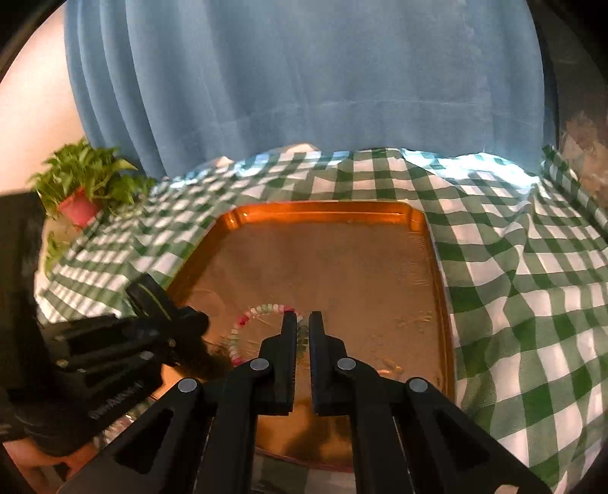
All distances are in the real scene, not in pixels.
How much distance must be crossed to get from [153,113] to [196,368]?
56.4 centimetres

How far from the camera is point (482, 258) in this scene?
17.7 centimetres

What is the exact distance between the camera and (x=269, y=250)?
250 millimetres

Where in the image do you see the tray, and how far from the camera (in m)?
(323,209), 0.274 m

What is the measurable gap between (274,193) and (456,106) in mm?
334

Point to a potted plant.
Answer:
[82, 182]

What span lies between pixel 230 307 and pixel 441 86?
16.59 inches

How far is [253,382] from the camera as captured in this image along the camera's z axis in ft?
0.219

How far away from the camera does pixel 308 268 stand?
0.218 m

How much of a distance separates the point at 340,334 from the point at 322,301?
34 mm

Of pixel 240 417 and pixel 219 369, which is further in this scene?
pixel 219 369

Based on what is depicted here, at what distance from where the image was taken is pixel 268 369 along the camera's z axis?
0.073m

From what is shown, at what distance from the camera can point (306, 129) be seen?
0.422 meters

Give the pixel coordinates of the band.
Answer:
(244, 320)

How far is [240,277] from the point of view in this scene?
22.7cm

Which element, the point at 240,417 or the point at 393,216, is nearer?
the point at 240,417

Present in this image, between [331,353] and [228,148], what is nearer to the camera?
[331,353]

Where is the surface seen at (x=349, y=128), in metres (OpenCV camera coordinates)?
(0.080, -0.223, 0.352)

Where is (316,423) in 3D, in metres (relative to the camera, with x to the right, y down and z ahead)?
(0.008, 0.099, 0.114)

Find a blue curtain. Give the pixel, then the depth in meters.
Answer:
(304, 84), 0.334 meters

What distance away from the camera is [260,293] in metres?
0.206
